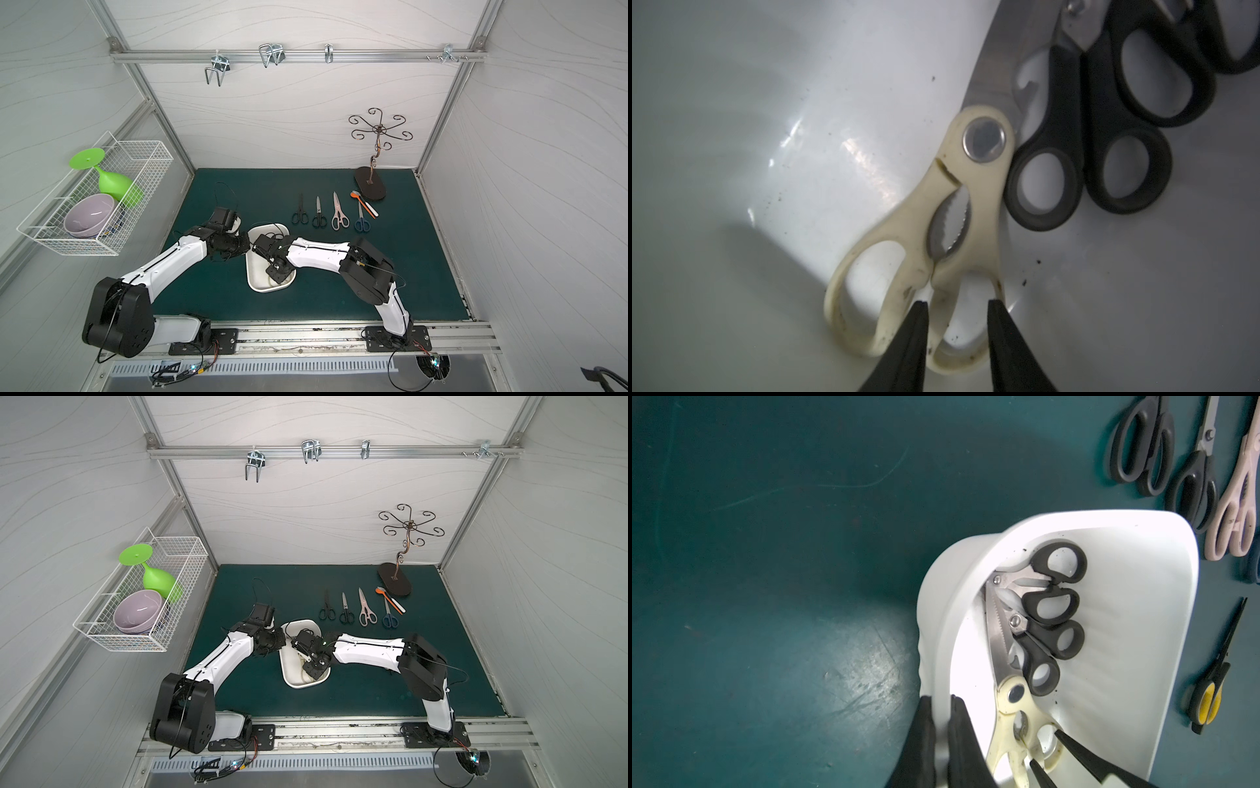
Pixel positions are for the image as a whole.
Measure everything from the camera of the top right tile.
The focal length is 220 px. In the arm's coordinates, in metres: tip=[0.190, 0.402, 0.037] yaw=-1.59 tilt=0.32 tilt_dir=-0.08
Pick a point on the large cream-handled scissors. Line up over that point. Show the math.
Large cream-handled scissors: pixel (982, 142)
Spot straight below the gripper: (956, 309)
Error right in the picture ~ 0.009 m
Error up in the picture ~ 0.069 m
Picture right, in the arm's axes = (cos(yaw), sin(yaw)) = (cos(-1.59), sin(-1.59)) = (-0.019, -1.000)
Picture up, in the arm's axes = (-sin(yaw), cos(yaw)) = (1.000, -0.019)
Move = error right * picture right + error up * picture up = 0.009 * (-0.019, -1.000) + 0.069 * (1.000, -0.019) = (0.069, -0.010) m
Goal = tip + move = (0.190, 0.402) + (0.069, -0.010) = (0.259, 0.392) m
Distance to move = sqrt(0.069**2 + (-0.010)**2) = 0.070 m
Lined up before the move (within 0.02 m)? 0.070 >= 0.02, so no
